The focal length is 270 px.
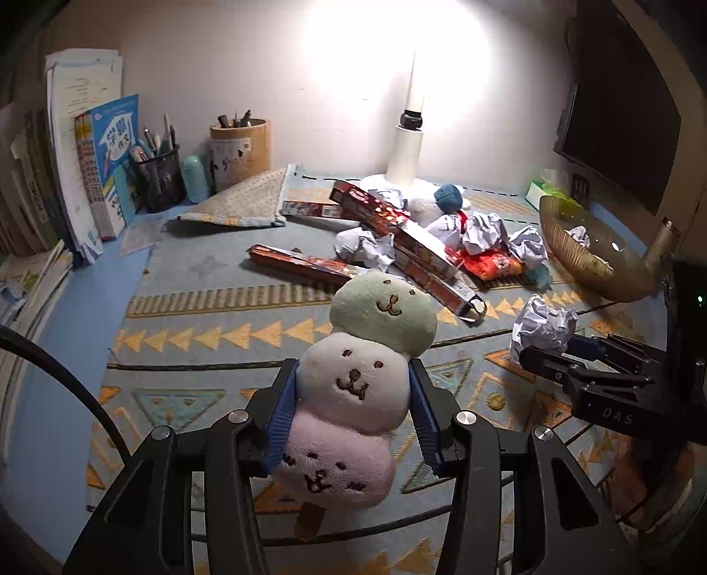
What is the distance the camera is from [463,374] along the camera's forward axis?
8.00 inches

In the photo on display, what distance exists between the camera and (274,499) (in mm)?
126

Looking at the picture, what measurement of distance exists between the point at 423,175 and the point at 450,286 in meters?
0.343

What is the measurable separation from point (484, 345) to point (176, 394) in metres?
0.264

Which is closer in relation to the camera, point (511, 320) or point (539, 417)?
point (539, 417)

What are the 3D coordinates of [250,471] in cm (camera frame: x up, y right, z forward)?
(-5.0, -2.9, 6.2)

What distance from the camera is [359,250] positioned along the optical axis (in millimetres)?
255

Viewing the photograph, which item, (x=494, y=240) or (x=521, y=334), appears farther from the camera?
(x=494, y=240)

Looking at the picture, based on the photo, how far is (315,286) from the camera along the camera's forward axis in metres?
0.261

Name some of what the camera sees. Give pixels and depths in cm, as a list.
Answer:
- paper ball [544,323]: 16.3 cm

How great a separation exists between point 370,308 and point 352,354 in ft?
0.086

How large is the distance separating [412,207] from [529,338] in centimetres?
22.1

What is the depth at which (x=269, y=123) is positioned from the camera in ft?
1.099

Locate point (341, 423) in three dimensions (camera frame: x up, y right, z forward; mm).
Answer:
(-46, -3, 91)

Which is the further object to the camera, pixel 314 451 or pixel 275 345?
pixel 275 345

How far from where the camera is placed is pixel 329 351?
0.353 feet

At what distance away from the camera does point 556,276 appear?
325 millimetres

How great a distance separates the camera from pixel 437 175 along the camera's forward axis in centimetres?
50.3
